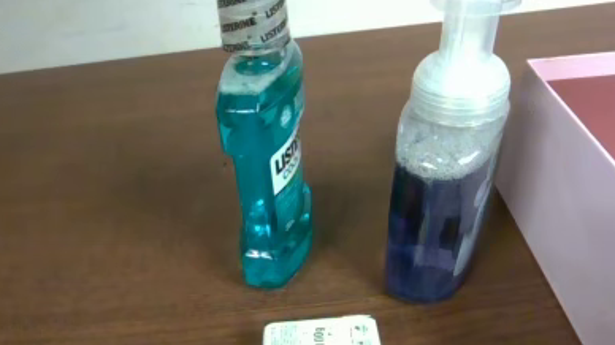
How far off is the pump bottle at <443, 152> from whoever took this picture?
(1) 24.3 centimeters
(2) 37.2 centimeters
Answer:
(1) 24.3 centimeters
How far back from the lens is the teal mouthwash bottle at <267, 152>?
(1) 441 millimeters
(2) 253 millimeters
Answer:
(2) 253 millimeters
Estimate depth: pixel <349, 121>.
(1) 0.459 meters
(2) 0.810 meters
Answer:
(1) 0.459 meters
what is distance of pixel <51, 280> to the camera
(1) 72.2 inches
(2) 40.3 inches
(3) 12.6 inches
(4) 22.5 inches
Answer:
(3) 12.6 inches
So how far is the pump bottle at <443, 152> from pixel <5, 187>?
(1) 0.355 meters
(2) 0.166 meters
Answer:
(1) 0.355 meters
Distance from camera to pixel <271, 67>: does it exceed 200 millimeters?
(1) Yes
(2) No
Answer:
(1) Yes
